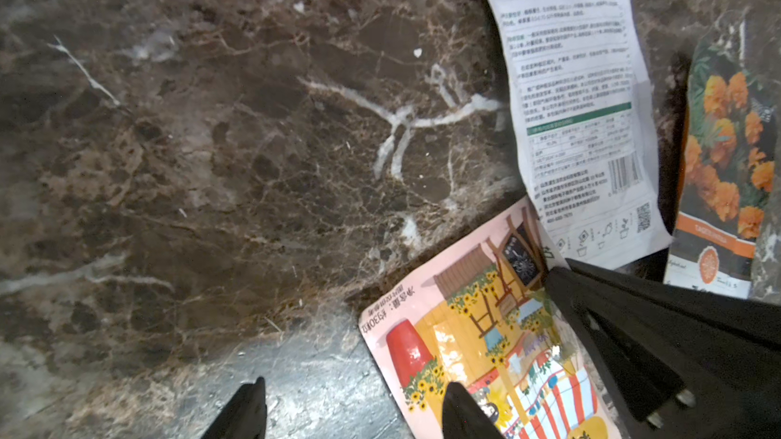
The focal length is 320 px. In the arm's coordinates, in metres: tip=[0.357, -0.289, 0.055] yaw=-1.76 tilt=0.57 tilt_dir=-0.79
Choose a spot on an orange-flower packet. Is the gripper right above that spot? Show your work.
Orange-flower packet: at (709, 184)
Where the gripper would land: (316, 349)
Error right in the image ~ 0.274 m
Error up in the image ~ 0.071 m
Image right, in the arm's axes = (cos(yaw), sin(yaw)) = (cos(-1.76), sin(-1.76)) = (-0.188, -0.982)
Image up, in the arm's axes = (-sin(yaw), cos(yaw)) = (0.982, -0.188)
Move = error right * image right + error up * image up = 0.274 * (-0.188, -0.982) + 0.071 * (0.982, -0.188) = (0.018, -0.282) m
Goal = tip + move = (0.357, -0.289) + (0.018, -0.282) = (0.375, -0.571) m
Length of the move = sqrt(0.018**2 + (-0.282)**2) = 0.283 m
Lined up (within 0.02 m)? 0.283 >= 0.02, so no
